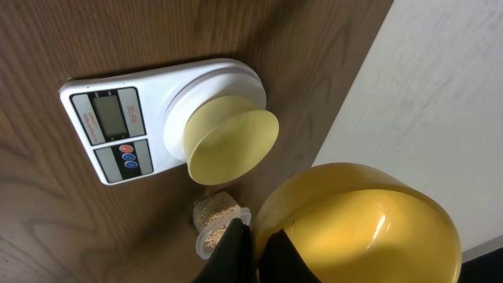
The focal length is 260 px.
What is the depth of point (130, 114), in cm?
25.8
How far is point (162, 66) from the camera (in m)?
0.262
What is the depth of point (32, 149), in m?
0.247
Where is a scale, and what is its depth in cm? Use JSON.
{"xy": [131, 110], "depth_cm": 25.5}
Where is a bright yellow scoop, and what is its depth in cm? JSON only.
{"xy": [372, 234], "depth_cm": 10.5}
